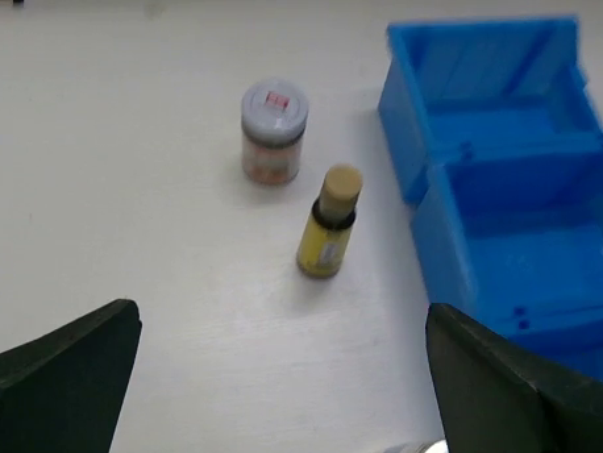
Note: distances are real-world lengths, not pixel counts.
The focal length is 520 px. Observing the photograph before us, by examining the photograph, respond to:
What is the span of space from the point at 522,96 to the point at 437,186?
10.86 inches

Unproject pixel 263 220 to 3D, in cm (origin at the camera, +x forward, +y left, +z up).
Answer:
(52.7, 3.8, 0.5)

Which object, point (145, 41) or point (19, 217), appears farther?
point (145, 41)

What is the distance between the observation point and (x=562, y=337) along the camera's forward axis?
0.421 metres

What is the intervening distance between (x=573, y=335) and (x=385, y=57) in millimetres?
388

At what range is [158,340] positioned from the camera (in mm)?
463

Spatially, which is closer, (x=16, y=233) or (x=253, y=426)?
(x=253, y=426)

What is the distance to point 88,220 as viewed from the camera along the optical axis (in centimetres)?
50.8

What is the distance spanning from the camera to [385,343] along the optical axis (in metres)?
0.482

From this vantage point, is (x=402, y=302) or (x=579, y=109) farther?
(x=579, y=109)

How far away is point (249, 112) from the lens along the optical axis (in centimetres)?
46.6

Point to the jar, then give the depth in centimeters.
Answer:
[274,132], 46.5 centimeters

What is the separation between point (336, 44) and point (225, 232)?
0.285 metres

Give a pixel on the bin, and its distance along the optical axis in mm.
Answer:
(478,40), 538 mm

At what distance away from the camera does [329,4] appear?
66.8 cm

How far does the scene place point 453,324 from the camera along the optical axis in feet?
0.403

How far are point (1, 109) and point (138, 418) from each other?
14.24 inches

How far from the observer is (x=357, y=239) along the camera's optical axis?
1.732 feet

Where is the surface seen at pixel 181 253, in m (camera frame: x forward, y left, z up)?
(0.502, 0.117, -0.027)
